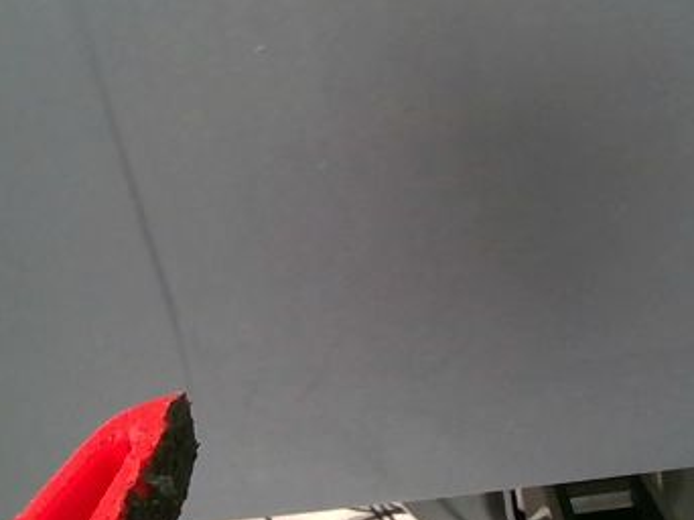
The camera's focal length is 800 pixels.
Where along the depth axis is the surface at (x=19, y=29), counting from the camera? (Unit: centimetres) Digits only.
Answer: 28.4
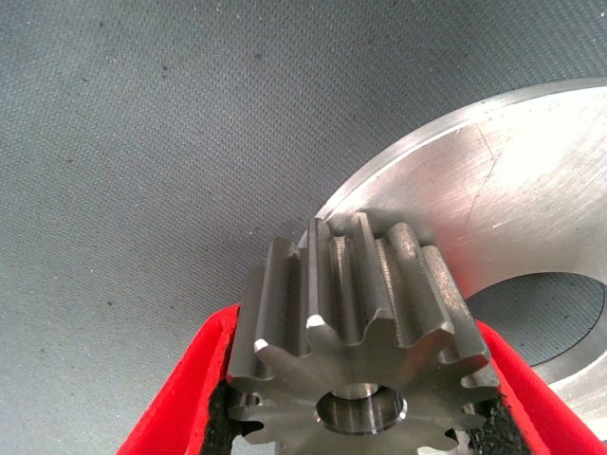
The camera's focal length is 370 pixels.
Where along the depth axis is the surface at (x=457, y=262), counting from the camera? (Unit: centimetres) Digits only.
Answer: 9.3
